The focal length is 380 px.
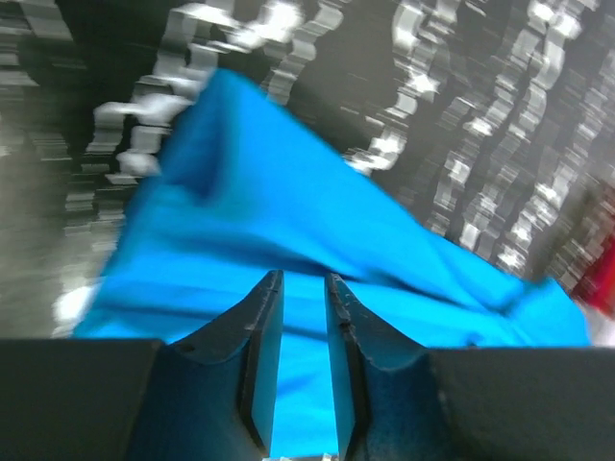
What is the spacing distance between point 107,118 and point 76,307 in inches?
3.46

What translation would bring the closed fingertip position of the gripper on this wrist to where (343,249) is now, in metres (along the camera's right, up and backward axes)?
(0.024, 0.010, -0.088)

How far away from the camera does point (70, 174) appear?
0.504ft

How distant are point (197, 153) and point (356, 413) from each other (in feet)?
0.443

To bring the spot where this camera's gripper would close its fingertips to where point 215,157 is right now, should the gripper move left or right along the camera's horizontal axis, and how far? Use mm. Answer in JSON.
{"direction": "left", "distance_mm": 41}

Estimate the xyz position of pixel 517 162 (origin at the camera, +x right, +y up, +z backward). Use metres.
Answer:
(0.197, 0.067, -0.351)

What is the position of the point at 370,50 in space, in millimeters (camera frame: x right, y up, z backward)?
(36, 106, -215)

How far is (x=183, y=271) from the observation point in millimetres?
181

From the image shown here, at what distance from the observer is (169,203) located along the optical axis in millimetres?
170

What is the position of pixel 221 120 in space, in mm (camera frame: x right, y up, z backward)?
(-39, 51, -169)

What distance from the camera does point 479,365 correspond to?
0.111ft

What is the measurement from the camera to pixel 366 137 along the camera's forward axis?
0.236 m

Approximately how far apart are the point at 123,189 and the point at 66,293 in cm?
5.4

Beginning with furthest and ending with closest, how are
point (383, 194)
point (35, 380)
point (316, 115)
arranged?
point (383, 194), point (316, 115), point (35, 380)

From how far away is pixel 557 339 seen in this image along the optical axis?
0.515 m

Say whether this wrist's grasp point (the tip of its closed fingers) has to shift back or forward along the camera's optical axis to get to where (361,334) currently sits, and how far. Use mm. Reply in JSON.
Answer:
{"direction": "back", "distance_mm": 63}

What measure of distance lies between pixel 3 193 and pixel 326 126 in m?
0.155

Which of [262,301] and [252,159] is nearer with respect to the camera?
[262,301]

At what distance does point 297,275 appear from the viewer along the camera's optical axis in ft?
0.726

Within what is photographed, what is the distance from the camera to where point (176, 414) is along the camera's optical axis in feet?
0.155

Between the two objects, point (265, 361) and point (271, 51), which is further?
point (271, 51)

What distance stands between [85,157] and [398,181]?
0.193m

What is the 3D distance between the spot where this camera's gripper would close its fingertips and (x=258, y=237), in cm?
5.3

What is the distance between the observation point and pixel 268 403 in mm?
115

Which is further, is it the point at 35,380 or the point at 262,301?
the point at 262,301

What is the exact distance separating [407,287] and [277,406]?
0.436ft

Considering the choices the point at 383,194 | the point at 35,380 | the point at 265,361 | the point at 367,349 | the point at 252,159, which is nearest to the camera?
the point at 35,380
